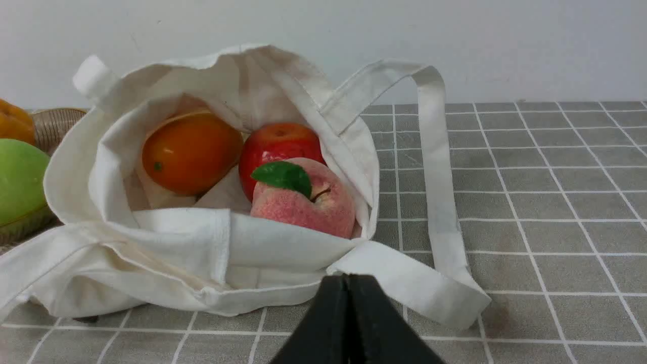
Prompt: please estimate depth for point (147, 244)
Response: Estimated at 0.253 m.

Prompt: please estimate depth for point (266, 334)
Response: Estimated at 0.284 m.

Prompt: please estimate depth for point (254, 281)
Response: Estimated at 0.288 m.

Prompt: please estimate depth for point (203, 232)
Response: Estimated at 0.248 m.

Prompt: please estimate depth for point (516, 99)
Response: Estimated at 0.559 m.

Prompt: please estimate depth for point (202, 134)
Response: Estimated at 0.355 m.

